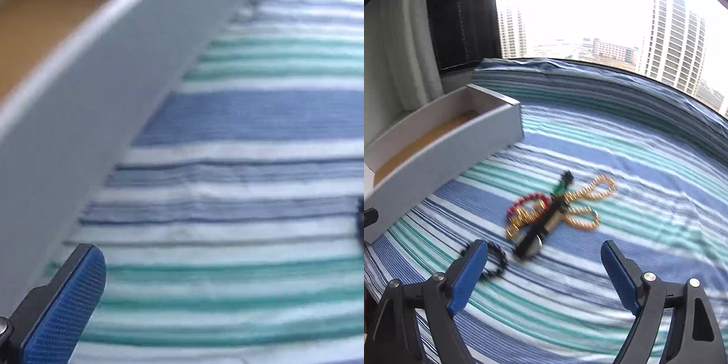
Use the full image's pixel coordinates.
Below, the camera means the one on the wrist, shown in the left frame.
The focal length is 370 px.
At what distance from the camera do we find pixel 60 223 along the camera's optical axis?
21.4 centimetres

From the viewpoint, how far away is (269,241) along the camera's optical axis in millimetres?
212

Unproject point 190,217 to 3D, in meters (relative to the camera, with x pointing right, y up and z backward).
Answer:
(0.005, -0.022, -0.227)

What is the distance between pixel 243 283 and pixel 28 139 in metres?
0.137

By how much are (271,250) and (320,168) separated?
6.7 centimetres

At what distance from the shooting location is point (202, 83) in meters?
0.286

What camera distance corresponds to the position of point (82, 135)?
20.5 cm

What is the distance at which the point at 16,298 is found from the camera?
0.195 meters

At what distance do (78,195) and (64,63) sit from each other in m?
0.083

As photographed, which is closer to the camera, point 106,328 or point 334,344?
point 334,344

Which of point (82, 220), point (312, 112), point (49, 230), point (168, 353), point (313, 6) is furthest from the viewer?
point (313, 6)

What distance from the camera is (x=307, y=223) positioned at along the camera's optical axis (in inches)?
8.42

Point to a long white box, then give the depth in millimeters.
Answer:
(105, 67), 197 millimeters

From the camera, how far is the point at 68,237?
8.91 inches

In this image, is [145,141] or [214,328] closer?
[214,328]

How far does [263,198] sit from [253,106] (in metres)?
0.078

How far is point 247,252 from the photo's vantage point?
0.692ft

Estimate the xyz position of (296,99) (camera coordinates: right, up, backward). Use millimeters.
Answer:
(86, 62, -266)
